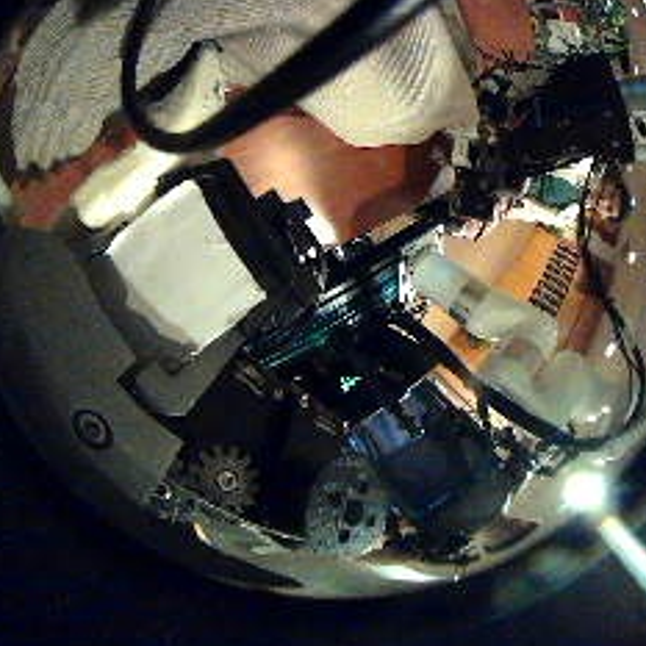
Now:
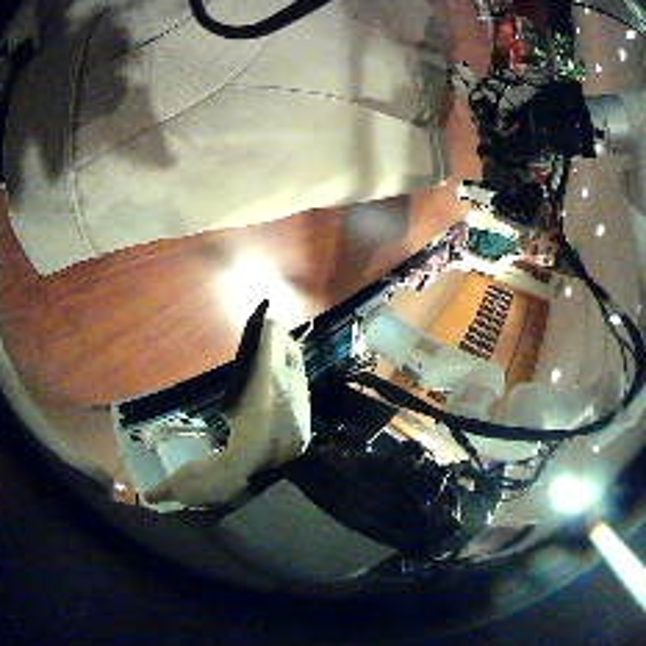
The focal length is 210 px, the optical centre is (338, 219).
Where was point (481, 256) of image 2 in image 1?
[545, 205]
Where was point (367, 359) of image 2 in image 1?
[417, 304]
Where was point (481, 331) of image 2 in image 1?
[547, 292]
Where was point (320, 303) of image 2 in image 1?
[348, 227]
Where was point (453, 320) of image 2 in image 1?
[520, 277]
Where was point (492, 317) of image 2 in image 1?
[558, 279]
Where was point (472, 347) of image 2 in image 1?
[536, 310]
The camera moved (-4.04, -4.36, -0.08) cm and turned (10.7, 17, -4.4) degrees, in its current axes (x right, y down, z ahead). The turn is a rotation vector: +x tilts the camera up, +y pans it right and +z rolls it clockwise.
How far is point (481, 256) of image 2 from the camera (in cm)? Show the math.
Match in image 1: (545, 205)
Lens distortion: too large to triangulate
Depth by eye ≈ 104.1 cm
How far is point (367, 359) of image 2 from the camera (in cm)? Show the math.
Match in image 1: (417, 304)
Lens distortion: too large to triangulate
Depth by eye ≈ 47.2 cm
